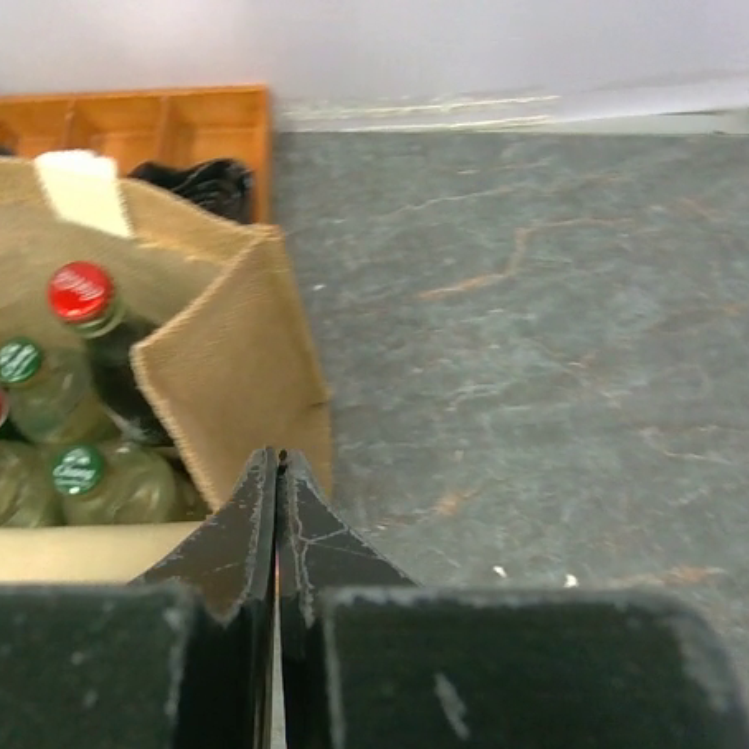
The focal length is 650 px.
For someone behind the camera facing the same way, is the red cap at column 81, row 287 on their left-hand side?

yes

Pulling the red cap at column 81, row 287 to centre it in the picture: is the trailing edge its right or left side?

left

